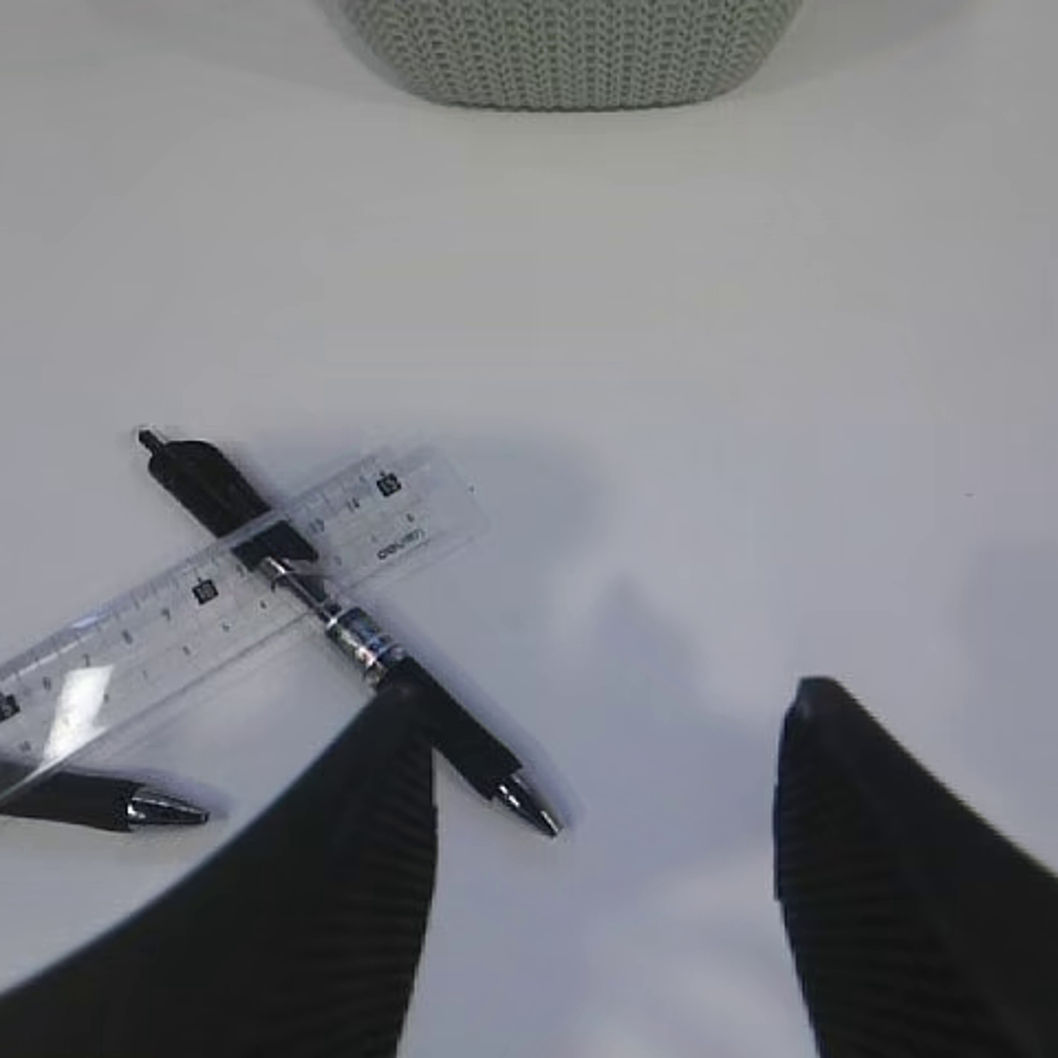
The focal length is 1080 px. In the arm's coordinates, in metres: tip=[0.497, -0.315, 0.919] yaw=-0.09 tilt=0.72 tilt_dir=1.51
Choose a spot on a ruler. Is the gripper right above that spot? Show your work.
Ruler: at (188, 596)
Going straight down, the gripper lands at: (601, 763)
Gap right in the image ≈ -0.098 m
Gap up in the image ≈ 0.040 m
Image right, in the arm's axes = (cos(yaw), sin(yaw)) = (cos(-0.09), sin(-0.09)) = (0.996, -0.090)
Image up, in the arm's axes = (-sin(yaw), cos(yaw)) = (0.090, 0.996)
Move = gap right × image right + gap up × image up = -0.098 × (0.996, -0.090) + 0.040 × (0.090, 0.996) = (-0.094, 0.049) m
Target = tip + move = (0.497, -0.315) + (-0.094, 0.049) = (0.403, -0.266) m
Length of the move = √((-0.094)² + 0.049²) = 0.106 m
Lined up (within 0.02 m)? 0.106 ≥ 0.02, so no
